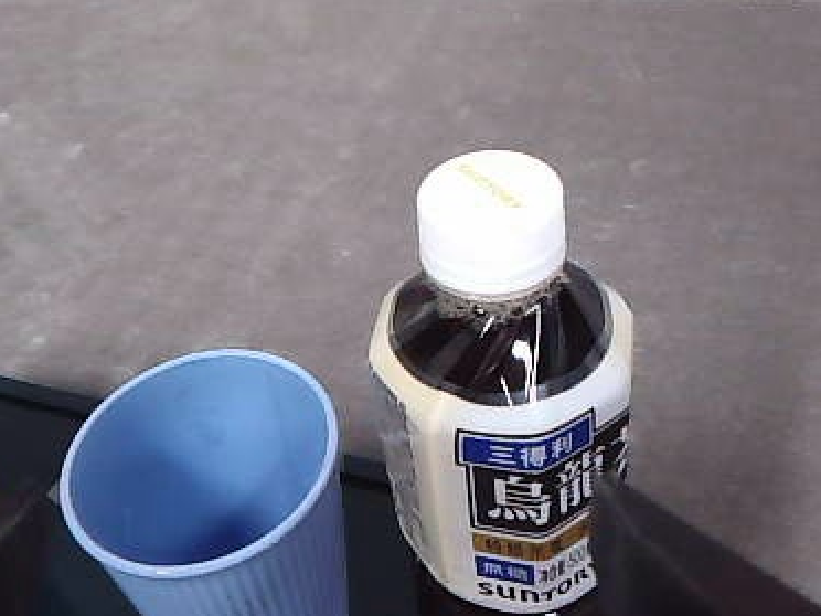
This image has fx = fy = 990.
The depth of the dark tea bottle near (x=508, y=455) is 8.4 inches.
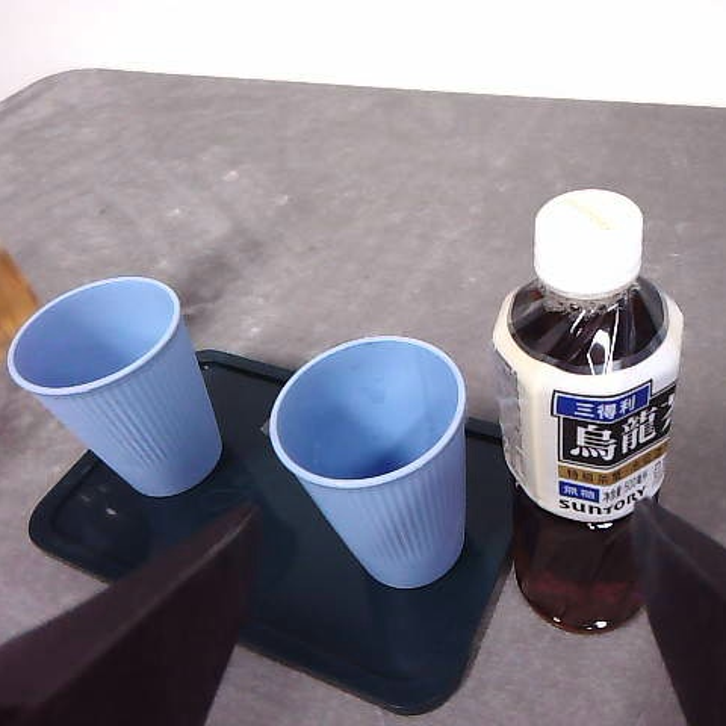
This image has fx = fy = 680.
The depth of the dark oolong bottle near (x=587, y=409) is 8.1 inches.
